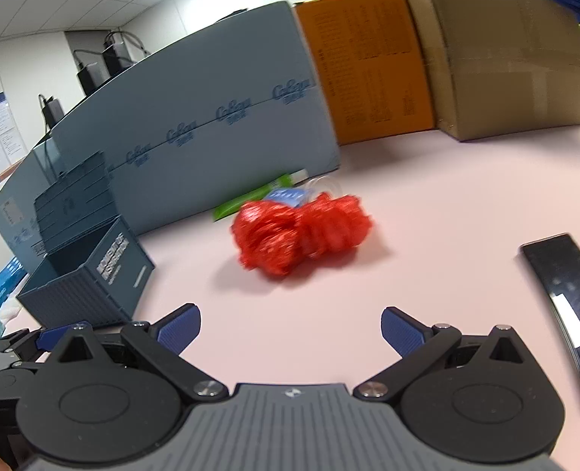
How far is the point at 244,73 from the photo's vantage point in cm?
34.7

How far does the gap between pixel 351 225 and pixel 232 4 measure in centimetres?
423.0

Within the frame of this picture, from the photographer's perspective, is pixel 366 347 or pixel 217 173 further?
pixel 217 173

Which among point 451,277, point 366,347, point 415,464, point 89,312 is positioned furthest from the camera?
point 89,312

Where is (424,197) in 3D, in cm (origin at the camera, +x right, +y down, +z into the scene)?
(16.1, -4.6, 30.8)

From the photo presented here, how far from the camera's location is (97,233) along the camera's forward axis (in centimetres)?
34.0

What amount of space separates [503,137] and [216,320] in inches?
20.90

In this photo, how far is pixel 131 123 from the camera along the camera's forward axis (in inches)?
14.75

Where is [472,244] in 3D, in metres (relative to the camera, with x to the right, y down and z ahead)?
(0.173, 0.008, 0.227)

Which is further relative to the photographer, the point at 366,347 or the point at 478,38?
the point at 478,38

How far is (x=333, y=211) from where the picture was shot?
24.1 centimetres

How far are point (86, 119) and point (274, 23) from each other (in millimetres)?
345

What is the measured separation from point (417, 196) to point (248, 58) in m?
0.293

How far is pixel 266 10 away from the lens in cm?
29.4

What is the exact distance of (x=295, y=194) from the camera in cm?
35.6

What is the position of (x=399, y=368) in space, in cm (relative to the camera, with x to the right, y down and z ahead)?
(2.8, 3.4, 6.2)

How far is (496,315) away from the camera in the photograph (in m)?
0.163

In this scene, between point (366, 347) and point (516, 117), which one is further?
point (516, 117)

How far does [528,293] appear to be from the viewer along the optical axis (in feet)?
0.530

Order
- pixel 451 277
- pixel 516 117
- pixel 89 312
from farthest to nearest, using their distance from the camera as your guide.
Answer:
pixel 516 117, pixel 89 312, pixel 451 277

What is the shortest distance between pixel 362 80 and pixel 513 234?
1.225ft

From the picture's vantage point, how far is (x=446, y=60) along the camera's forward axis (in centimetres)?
32.3

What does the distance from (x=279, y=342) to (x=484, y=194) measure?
284 mm
